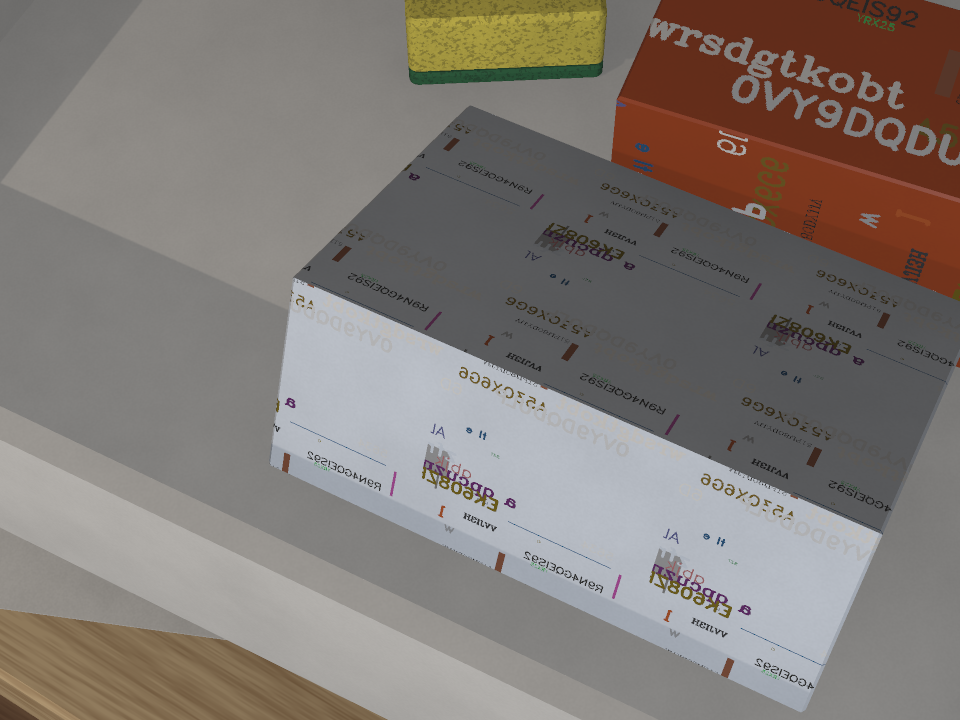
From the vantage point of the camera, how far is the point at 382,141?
0.602 m

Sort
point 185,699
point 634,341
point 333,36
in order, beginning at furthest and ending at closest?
point 333,36 → point 185,699 → point 634,341

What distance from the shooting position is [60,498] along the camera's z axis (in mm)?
483

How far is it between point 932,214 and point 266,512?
0.685 feet

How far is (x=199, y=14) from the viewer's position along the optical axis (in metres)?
0.629

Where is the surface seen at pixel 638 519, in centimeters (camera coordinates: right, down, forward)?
(3.9, 4.0, 45.0)

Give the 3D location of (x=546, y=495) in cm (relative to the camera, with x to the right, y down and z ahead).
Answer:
(1.7, 3.4, 45.9)

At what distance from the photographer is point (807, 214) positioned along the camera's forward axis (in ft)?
1.707

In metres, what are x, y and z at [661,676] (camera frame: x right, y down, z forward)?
(0.051, 0.089, 0.508)

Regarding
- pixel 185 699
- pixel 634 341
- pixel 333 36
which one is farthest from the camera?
pixel 333 36

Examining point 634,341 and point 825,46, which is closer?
point 634,341

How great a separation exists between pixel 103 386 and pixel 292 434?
3.77 inches

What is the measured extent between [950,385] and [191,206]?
247mm

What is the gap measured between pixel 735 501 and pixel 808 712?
0.324 feet

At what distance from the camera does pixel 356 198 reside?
1.936ft

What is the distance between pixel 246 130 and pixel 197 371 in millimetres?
93

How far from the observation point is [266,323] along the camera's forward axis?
567 millimetres

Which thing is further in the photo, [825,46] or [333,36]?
[333,36]

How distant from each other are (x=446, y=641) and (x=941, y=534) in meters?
0.170

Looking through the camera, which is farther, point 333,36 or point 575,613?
point 333,36

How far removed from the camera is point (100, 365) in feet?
1.836

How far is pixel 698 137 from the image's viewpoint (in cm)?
51.0

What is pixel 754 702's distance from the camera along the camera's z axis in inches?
19.84
